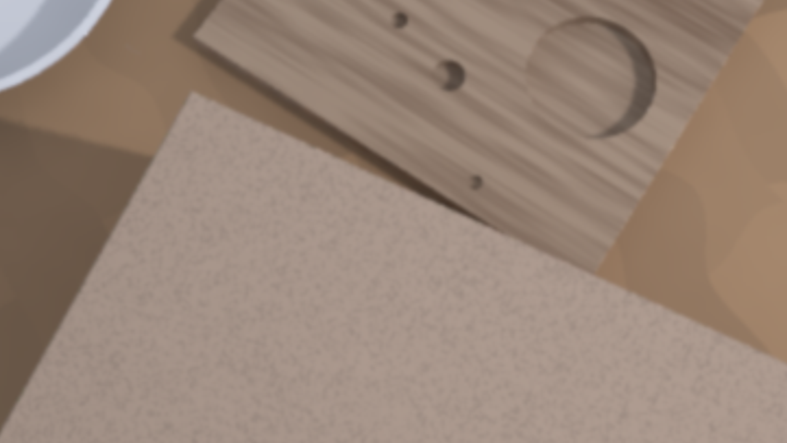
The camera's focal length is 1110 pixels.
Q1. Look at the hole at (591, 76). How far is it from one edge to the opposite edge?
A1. 0.05 m.

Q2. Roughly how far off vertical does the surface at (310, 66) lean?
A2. 90°.

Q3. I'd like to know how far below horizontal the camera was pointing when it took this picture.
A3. 76°.

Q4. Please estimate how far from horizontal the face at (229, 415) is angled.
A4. 0°.

